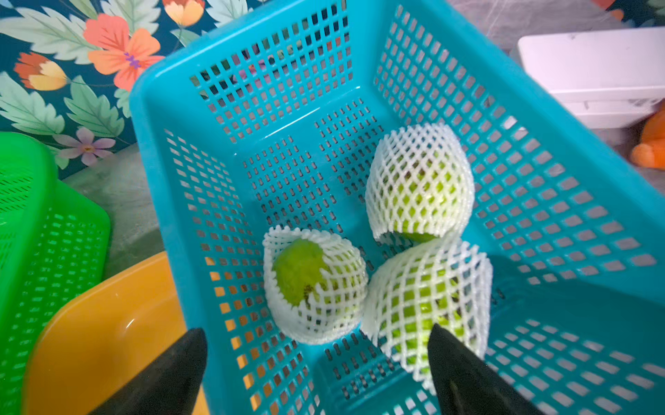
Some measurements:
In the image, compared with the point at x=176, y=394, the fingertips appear higher.
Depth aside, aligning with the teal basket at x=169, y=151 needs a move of 12.2 centimeters to the left and 4.3 centimeters up.
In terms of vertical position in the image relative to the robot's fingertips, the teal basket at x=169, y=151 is further up.
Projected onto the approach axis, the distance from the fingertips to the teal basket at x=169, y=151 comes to 12.4 centimeters.
